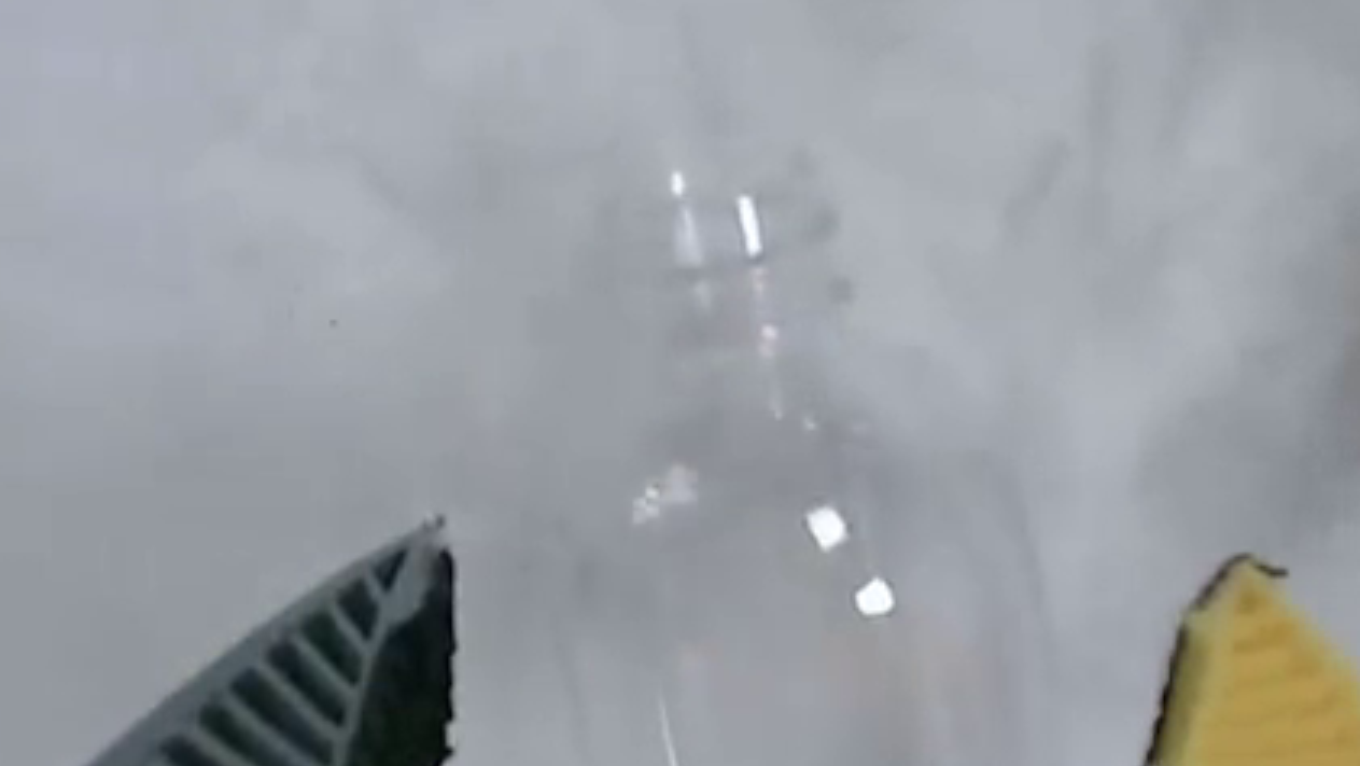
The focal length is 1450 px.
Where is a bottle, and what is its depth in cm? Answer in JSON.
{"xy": [809, 670], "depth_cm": 15.4}
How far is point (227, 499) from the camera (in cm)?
15.6
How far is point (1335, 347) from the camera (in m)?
0.14
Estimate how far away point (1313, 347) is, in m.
0.14
